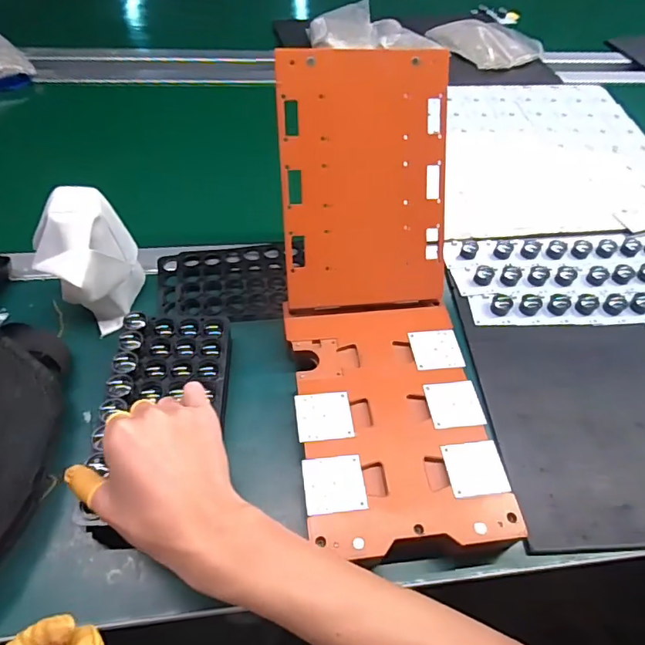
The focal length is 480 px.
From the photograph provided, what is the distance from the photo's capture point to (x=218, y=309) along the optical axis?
52.4 centimetres

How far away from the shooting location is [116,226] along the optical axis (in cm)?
47.4

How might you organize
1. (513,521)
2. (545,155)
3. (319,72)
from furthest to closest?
(545,155) → (319,72) → (513,521)

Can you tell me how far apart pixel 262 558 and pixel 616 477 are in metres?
0.33

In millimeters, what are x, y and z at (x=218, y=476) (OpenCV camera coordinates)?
(-69, 103, 323)

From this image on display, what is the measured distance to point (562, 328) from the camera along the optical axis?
0.54 m

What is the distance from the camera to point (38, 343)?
1.537 feet

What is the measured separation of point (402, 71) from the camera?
44.1 cm

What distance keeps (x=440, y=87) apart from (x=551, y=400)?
32.5cm

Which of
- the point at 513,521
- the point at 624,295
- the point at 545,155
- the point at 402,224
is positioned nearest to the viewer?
the point at 513,521

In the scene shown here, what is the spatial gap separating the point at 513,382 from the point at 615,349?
0.14m

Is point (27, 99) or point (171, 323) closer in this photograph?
point (171, 323)

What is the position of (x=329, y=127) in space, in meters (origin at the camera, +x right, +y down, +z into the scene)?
(0.006, -0.179, 0.443)

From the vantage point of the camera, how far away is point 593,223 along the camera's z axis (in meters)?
0.66

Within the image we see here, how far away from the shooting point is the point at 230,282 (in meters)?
0.54

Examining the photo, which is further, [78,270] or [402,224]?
[402,224]

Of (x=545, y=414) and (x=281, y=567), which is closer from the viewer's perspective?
(x=281, y=567)

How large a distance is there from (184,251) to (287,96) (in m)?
0.23

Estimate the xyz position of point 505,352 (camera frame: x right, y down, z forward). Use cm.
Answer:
(19.3, 3.2, 50.9)

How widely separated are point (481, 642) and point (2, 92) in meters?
0.97

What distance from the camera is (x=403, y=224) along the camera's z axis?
0.48 metres

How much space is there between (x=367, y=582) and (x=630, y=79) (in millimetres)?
1058

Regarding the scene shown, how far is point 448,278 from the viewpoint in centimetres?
57.3
